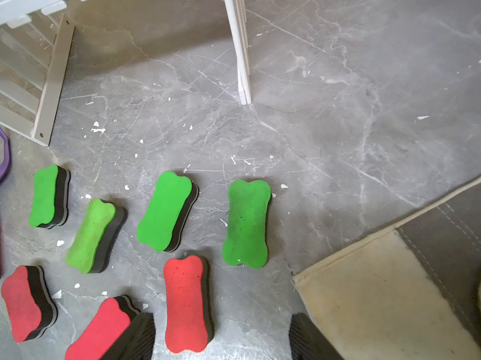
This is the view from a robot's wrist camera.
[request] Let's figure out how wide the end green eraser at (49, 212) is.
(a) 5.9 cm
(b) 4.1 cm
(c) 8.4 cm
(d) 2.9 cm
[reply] b
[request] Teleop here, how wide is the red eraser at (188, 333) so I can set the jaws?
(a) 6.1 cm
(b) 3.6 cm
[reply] b
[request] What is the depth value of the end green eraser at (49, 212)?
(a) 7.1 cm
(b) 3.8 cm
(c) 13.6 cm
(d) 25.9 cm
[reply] d
